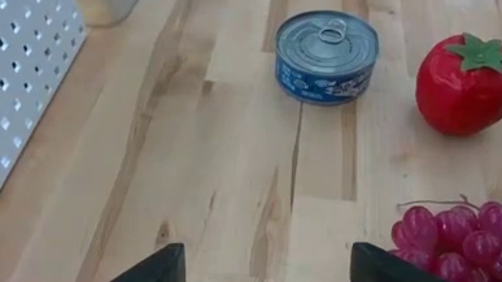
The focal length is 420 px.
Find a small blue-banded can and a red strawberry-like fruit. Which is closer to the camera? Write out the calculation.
Small blue-banded can: at (327, 39), depth: about 34.1 cm
Red strawberry-like fruit: at (466, 82), depth: about 27.8 cm
Depths: 27.8 < 34.1
Answer: red strawberry-like fruit
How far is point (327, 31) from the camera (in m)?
0.347
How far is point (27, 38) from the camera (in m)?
0.323
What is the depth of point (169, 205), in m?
0.297
